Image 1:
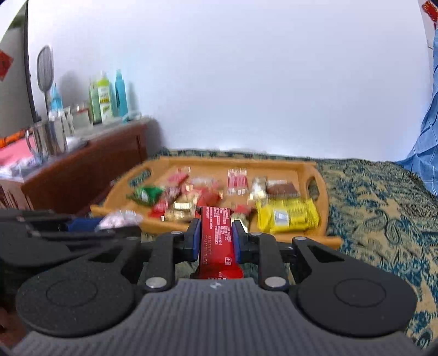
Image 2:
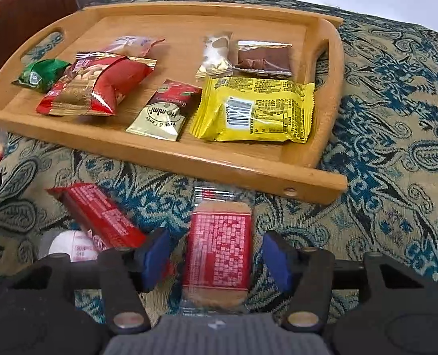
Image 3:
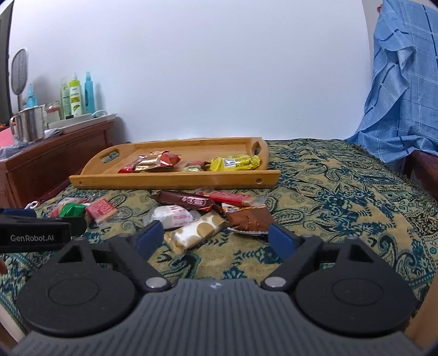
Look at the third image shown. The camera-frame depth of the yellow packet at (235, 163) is 322 mm.
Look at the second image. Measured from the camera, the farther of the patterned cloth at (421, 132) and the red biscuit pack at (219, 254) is the patterned cloth.
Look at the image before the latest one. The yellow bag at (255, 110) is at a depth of 198 mm.
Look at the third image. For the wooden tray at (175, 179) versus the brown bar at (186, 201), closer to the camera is the brown bar.
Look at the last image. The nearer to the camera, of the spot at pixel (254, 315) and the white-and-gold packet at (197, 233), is the spot at pixel (254, 315).
